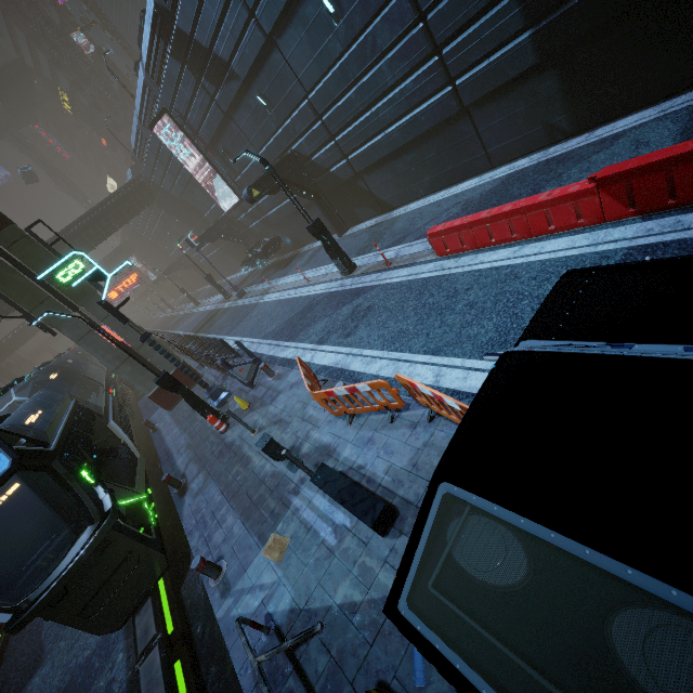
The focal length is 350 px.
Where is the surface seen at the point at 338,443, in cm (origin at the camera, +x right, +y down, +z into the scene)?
(-17, 200, 717)

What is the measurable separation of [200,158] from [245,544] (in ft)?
82.0

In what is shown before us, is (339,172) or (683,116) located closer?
(683,116)

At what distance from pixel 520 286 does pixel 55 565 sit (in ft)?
34.9

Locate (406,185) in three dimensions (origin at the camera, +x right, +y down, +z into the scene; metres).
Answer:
(2.66, -7.12, 15.35)

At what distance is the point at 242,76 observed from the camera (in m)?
15.9

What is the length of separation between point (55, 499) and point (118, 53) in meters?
54.7

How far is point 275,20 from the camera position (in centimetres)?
1286

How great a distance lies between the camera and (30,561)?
6.87 metres

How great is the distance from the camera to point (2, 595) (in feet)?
22.1

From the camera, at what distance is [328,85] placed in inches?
536

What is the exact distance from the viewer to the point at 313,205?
66.9 feet

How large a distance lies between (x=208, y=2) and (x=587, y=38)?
14179 mm

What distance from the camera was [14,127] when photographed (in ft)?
222

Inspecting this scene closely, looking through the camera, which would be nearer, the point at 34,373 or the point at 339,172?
the point at 339,172

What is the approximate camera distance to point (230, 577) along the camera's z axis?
6.40m

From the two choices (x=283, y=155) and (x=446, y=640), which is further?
(x=283, y=155)

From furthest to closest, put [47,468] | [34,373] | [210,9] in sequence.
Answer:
[34,373]
[210,9]
[47,468]

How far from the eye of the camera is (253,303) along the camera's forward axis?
848 inches

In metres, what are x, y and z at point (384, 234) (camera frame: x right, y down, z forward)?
(1.67, -4.86, 15.02)

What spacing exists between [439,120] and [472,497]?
533 inches

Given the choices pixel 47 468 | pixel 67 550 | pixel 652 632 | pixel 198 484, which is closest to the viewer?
pixel 652 632

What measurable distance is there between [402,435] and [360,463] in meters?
0.95
